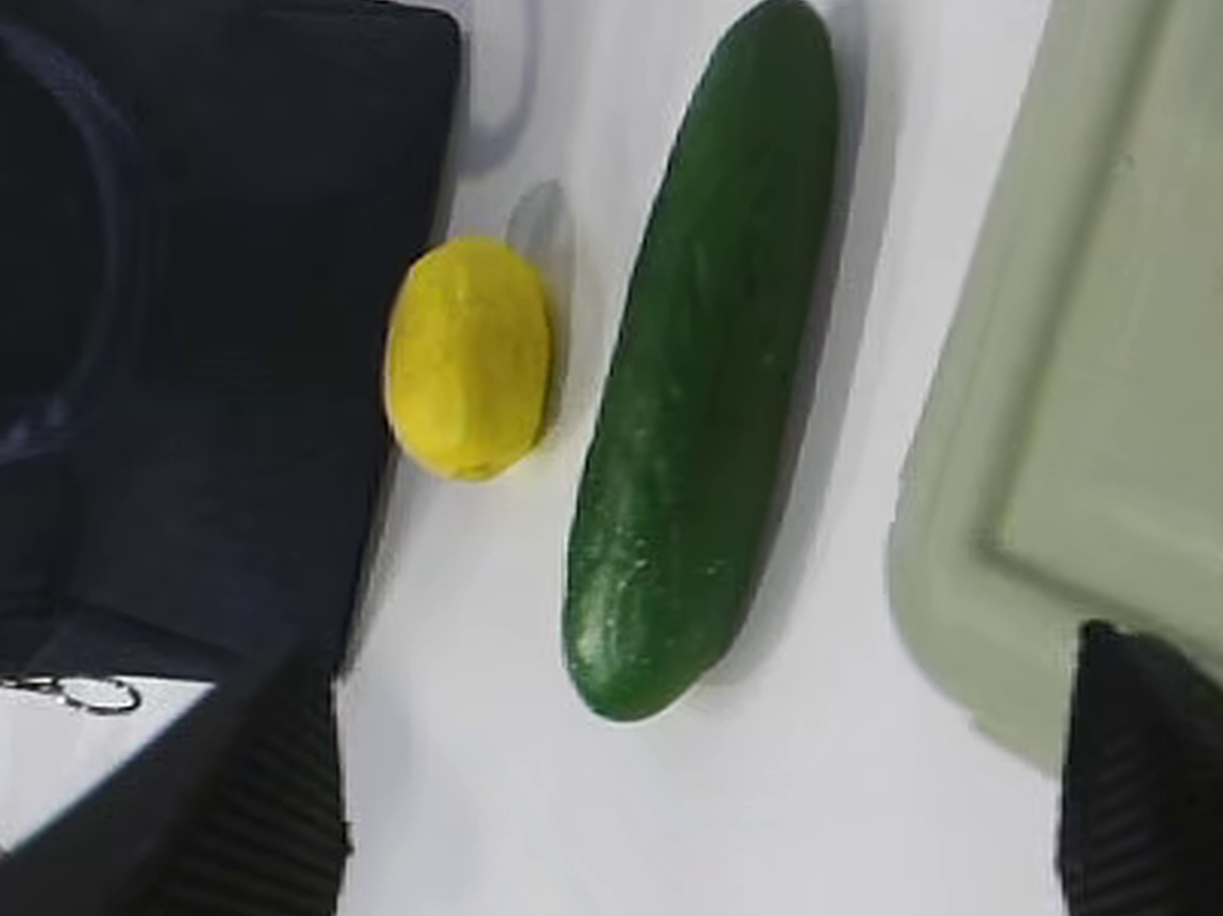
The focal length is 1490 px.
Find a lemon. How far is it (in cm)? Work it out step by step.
Position in the image: (468, 359)
Edges: (468, 238), (468, 477)
Size in the image = 477 - 238 = 239 px
True size ≈ 6.8 cm
Distance from the camera = focal length · true size / size in the image = 1490 · 6.8 / 239 = 42.4 cm
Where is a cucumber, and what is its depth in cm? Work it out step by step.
Position in the image: (684, 459)
Edges: (620, 338), (794, 378)
Size in the image = √((794 - 620)² + (378 - 338)²) = 179 px
True size ≈ 4.1 cm
Distance from the camera = focal length · true size / size in the image = 1490 · 4.1 / 179 = 34.1 cm
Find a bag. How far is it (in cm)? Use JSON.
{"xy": [83, 177], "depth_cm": 39.9}
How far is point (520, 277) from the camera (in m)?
0.424
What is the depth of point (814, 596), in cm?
33.8
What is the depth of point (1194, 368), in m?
0.204
